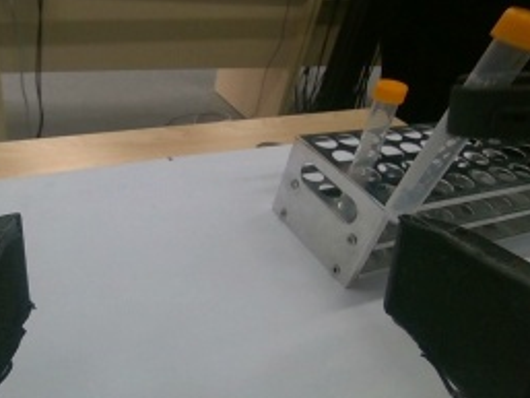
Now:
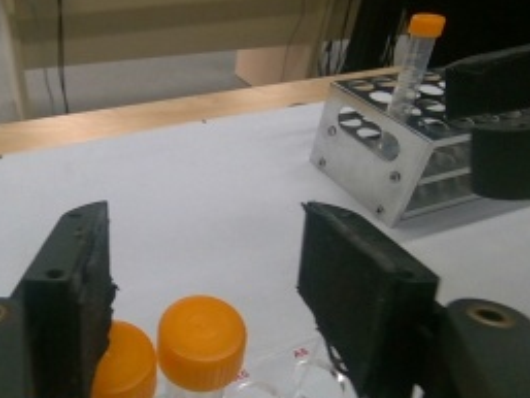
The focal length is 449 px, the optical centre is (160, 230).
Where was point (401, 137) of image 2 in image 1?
[359, 201]
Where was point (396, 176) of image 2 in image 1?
[353, 239]
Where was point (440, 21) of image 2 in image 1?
[402, 90]
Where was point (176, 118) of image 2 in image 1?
[144, 151]
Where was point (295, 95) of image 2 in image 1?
[265, 133]
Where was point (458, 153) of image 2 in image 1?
hidden
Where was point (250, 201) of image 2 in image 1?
[209, 251]
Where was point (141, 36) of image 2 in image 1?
[121, 48]
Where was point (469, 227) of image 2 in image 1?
hidden
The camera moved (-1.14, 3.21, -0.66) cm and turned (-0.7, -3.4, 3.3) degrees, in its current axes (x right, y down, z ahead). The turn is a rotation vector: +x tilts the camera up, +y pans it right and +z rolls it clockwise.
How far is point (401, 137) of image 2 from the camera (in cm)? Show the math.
Match in image 1: (359, 201)
Lens distortion: small
Without the rotation = (359, 201) rotated by (0.7, 3.4, -3.3) degrees = (390, 182)
Parallax in y = 182 - 137 = 45 px
Pixels from centre = 182 - 230 = -48 px
Depth = (focal length * move down - pixels from centre * move ahead) / parallax = (449 * 3.21 - (-48) * (-0.66)) / 45 = (1441.29 - 31.68) / 45 = 1409.61 / 45 = 31.3 cm
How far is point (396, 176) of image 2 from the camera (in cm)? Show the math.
Match in image 1: (353, 239)
Lens distortion: small
Without the rotation = (353, 239) rotated by (0.7, 3.4, -3.3) degrees = (385, 221)
Parallax in y = 221 - 176 = 45 px
Pixels from centre = 221 - 230 = -9 px
Depth = (focal length * move down - pixels from centre * move ahead) / parallax = (449 * 3.21 - (-9) * (-0.66)) / 45 = (1441.29 - 5.94) / 45 = 1435.35 / 45 = 31.9 cm
